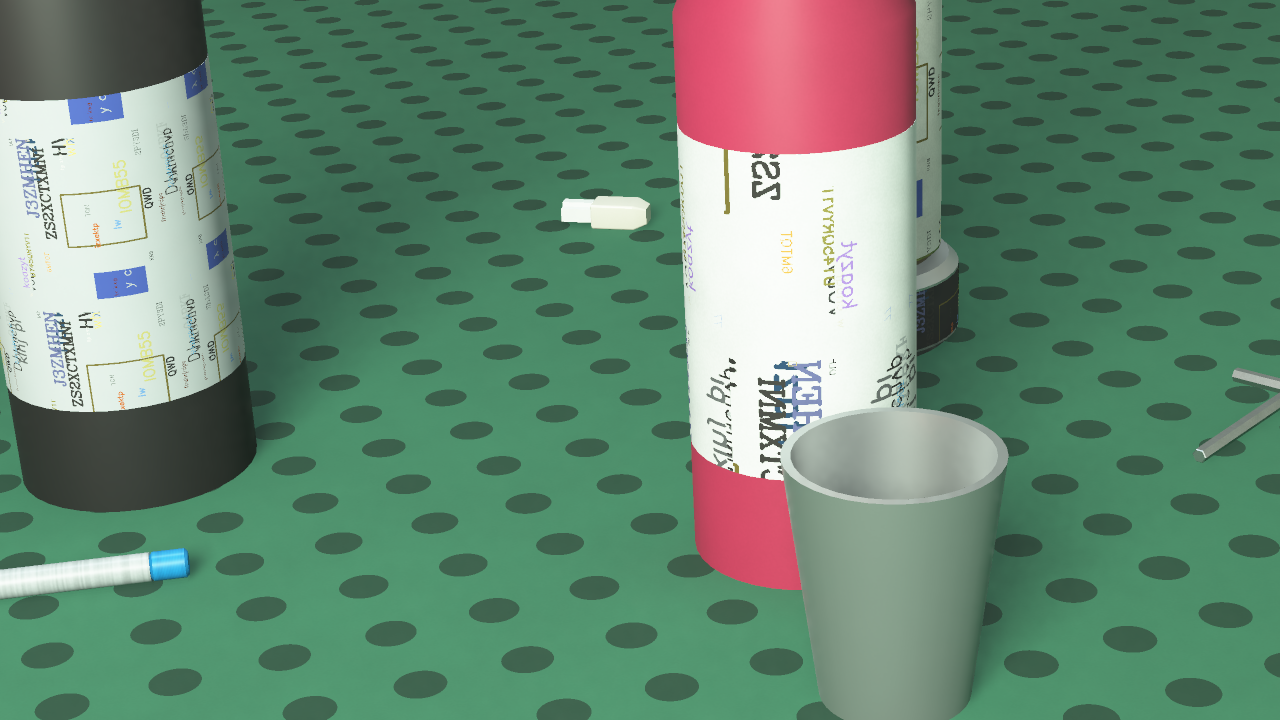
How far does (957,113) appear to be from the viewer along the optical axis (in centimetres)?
122.8

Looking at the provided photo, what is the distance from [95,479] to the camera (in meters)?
0.82

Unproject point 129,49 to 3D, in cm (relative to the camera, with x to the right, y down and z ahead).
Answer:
(-17.3, -10.5, 76.8)

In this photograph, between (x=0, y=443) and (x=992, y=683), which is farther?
(x=0, y=443)

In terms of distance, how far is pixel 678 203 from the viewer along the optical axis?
3.651ft

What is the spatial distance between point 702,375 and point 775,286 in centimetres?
4.8

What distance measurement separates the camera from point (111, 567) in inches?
30.21

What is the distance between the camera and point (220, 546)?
0.80 metres

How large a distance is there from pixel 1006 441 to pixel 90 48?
0.36 m

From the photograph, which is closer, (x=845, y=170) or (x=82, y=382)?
(x=845, y=170)

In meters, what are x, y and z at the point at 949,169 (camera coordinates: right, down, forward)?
(0.155, -0.096, 1.141)

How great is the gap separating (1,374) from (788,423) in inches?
15.32

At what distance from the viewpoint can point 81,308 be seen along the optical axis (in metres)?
0.80

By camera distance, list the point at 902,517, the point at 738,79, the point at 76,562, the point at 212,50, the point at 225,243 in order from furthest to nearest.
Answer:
the point at 212,50
the point at 225,243
the point at 76,562
the point at 738,79
the point at 902,517

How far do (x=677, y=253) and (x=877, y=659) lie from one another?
1.376 feet

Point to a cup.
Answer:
[894, 555]

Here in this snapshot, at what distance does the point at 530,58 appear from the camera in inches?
54.11

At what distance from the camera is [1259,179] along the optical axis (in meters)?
1.10
